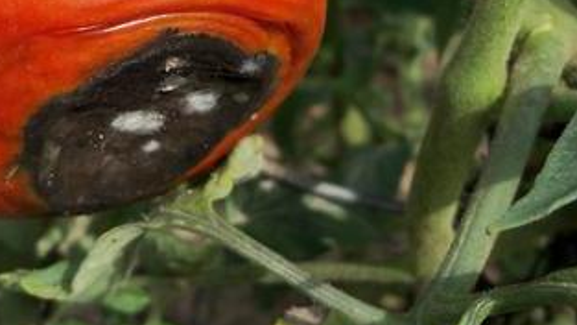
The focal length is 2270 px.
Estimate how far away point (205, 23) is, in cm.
32.5
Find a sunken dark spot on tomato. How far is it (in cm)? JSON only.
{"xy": [142, 120], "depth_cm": 33.9}
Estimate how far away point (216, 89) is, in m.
0.339
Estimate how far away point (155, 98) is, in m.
0.336
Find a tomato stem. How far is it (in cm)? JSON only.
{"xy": [498, 167], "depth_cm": 33.1}
